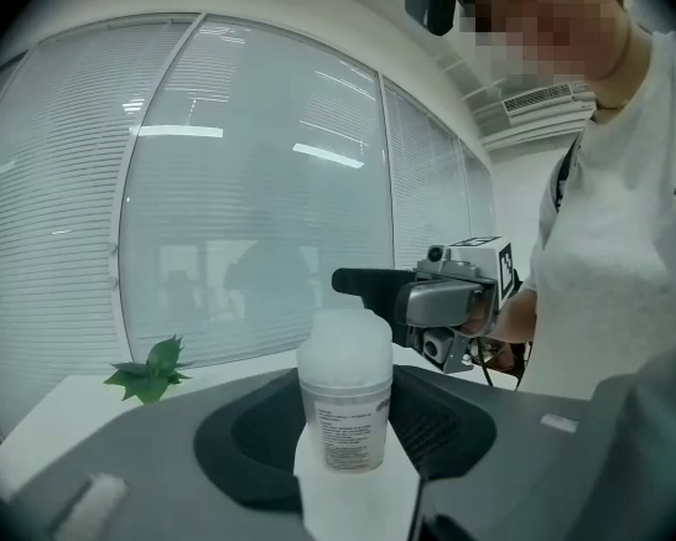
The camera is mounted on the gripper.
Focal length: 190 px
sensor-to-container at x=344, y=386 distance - 6.9 cm
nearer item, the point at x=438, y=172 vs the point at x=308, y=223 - the point at x=308, y=223
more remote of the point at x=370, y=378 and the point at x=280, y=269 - the point at x=280, y=269
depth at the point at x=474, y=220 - 155.7 cm
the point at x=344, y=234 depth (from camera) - 76.0 cm
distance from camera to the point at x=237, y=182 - 54.3 cm
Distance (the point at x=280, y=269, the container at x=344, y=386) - 59.6 cm
